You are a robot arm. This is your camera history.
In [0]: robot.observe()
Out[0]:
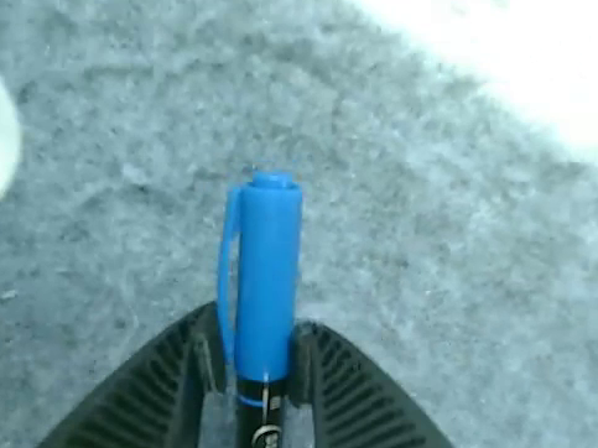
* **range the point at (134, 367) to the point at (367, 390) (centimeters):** 4.4
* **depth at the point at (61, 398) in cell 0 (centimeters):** 14.8
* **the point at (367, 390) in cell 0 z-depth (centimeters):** 10.3
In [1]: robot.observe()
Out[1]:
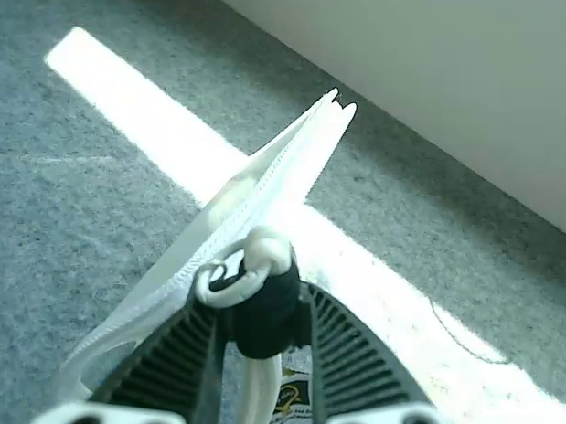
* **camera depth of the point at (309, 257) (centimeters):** 31.3
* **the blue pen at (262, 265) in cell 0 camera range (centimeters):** 11.8
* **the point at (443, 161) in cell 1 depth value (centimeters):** 45.4
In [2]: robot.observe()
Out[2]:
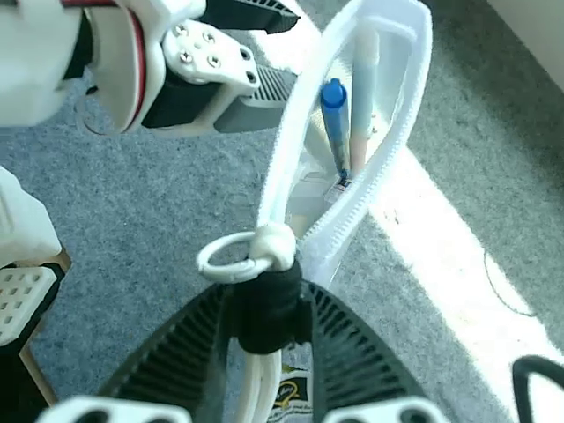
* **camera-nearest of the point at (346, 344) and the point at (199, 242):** point at (346, 344)
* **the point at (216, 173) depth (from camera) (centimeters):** 33.4
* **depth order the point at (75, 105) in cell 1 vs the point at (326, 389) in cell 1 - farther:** point at (75, 105) in cell 1
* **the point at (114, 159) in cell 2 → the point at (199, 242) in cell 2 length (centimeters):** 9.7
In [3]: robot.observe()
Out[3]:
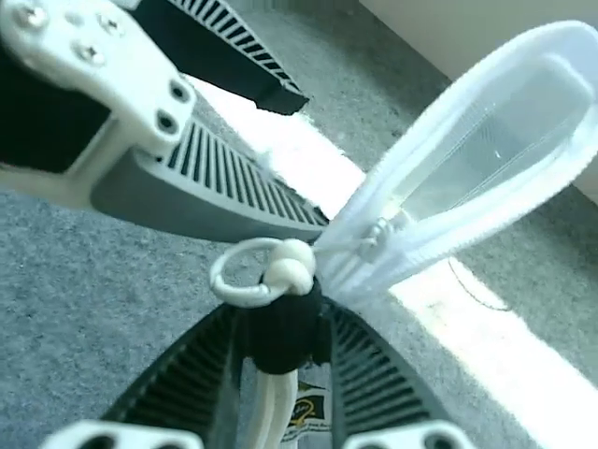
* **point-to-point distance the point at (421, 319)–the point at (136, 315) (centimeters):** 20.1
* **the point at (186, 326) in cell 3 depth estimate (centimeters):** 26.8
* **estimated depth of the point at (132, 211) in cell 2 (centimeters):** 31.2
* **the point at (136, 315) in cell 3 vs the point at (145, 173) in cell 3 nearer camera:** point at (145, 173) in cell 3
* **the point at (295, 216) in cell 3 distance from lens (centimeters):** 12.3
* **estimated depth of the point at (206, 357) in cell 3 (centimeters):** 9.8
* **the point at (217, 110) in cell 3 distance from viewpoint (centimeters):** 35.5
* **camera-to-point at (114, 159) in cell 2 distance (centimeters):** 32.0
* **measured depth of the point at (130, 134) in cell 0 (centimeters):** 13.4
